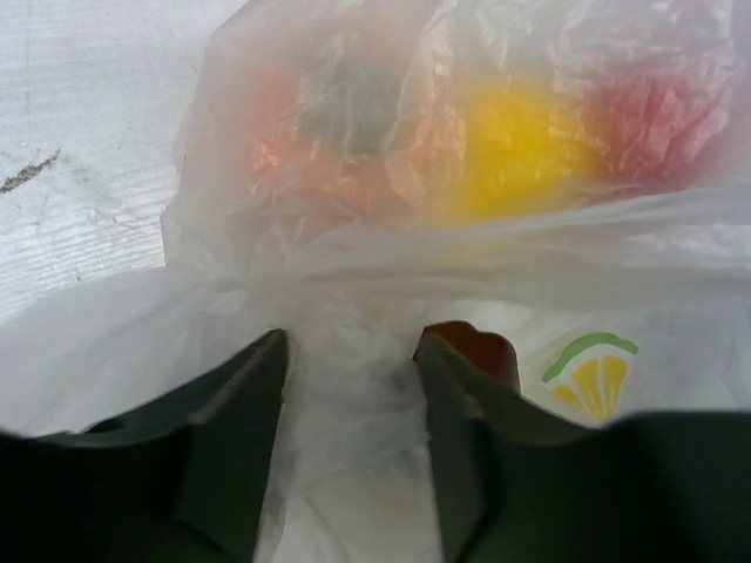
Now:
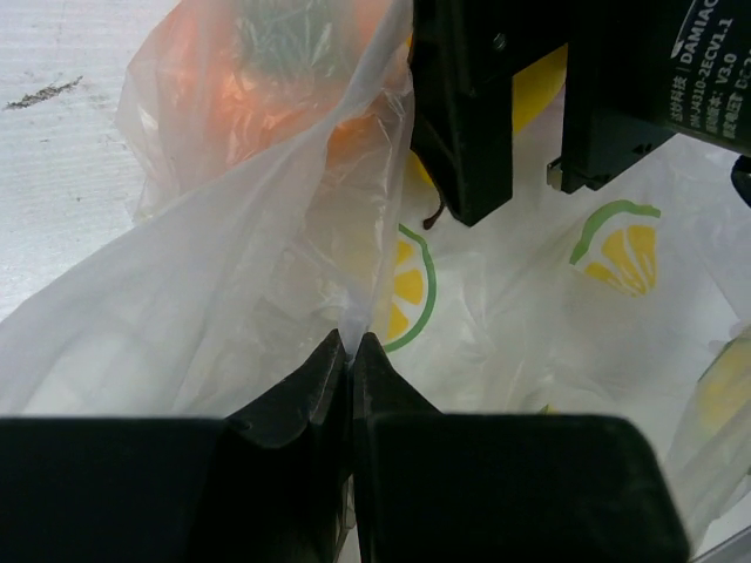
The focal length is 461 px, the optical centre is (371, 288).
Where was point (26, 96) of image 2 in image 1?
[8, 179]
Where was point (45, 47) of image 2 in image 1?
[17, 122]
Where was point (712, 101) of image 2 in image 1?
moved
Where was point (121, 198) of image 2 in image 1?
[118, 271]
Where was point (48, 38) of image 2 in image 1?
[18, 111]
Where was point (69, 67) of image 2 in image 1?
[45, 141]
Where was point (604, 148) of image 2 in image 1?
moved
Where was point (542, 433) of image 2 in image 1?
on the gripper
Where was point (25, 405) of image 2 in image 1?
hidden
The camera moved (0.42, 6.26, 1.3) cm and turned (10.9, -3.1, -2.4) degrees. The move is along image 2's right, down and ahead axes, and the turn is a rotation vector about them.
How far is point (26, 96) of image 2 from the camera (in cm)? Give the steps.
Match in image 1: (8, 179)
Lens distortion: small
Corrected for the turn = (8, 179) rotated by (-10.9, 3.1, 2.4) degrees = (59, 258)
Shift in y = 258 − 96 = 162 px
Pixels from centre = 258 − 288 = -30 px
Depth = (focal length × move down − pixels from centre × move ahead) ÷ shift = (461 × 6.26 − (-30) × 1.3) ÷ 162 = (2885.86 − (-39)) ÷ 162 = 2924.86 ÷ 162 = 18.1 cm
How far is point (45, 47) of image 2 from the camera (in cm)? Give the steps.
Match in image 1: (17, 122)
Lens distortion: small
Corrected for the turn = (17, 122) rotated by (-10.9, 3.1, 2.4) degrees = (76, 207)
Shift in y = 207 − 47 = 160 px
Pixels from centre = 207 − 288 = -81 px
Depth = (focal length × move down − pixels from centre × move ahead) ÷ shift = (461 × 6.26 − (-81) × 1.3) ÷ 160 = (2885.86 − (-105.3)) ÷ 160 = 2991.16 ÷ 160 = 18.7 cm
